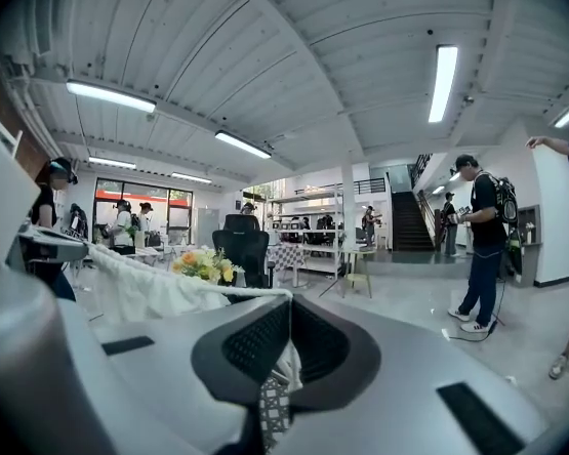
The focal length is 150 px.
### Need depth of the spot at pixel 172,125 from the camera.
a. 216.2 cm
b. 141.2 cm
a

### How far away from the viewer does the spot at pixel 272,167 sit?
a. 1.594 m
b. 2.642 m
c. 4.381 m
c

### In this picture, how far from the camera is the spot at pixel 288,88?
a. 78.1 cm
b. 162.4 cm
b

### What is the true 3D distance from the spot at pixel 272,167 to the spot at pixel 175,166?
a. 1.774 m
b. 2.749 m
b

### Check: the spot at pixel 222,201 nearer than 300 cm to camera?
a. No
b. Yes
a

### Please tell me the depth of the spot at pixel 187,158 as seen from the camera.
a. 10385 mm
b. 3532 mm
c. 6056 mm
b

